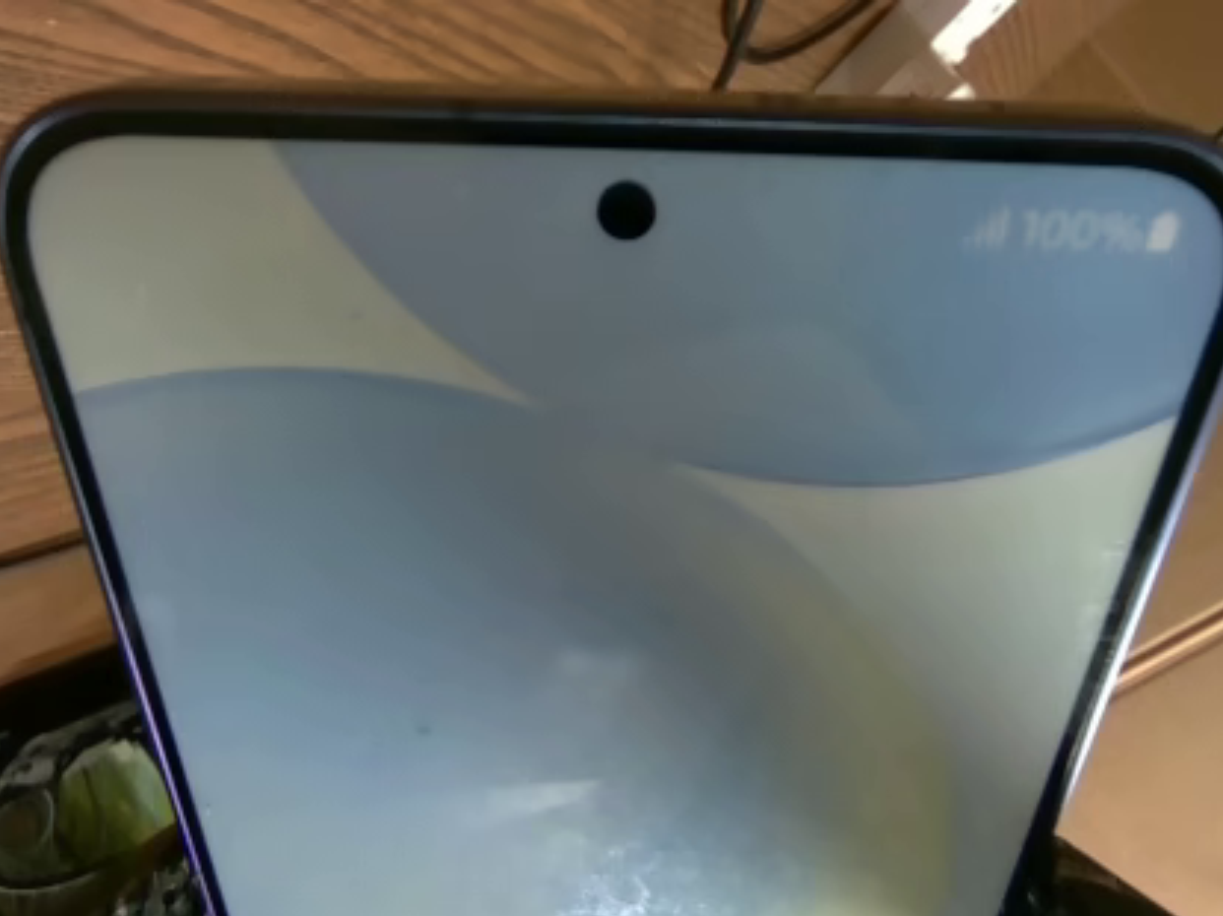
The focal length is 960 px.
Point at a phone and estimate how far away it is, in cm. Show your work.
Position in the image: (630, 424)
Edge pixels: (104, 577), (1150, 577)
Apparent size = 1150 - 104 = 1046 px
Real size ~ 7.7 cm
Depth = focal length * real size / apparent size = 960 * 7.7 / 1046 = 7.1 cm
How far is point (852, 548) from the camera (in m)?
0.069
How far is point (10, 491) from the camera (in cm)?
29.1
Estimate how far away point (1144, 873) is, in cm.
87.7
